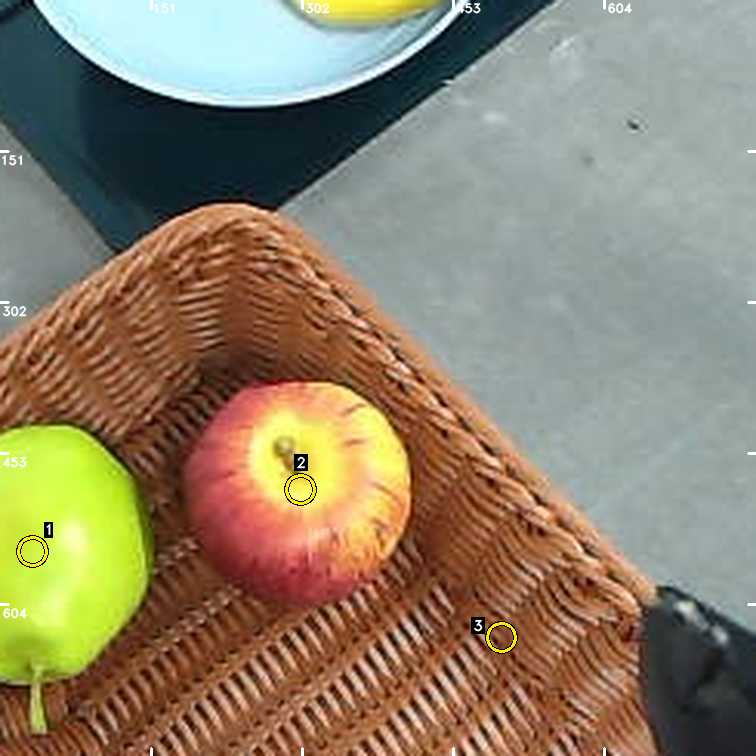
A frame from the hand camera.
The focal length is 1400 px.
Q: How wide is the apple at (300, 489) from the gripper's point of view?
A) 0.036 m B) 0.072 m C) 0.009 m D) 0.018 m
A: B) 0.072 m
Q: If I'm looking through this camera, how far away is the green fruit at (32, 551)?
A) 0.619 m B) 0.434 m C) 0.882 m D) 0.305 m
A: B) 0.434 m
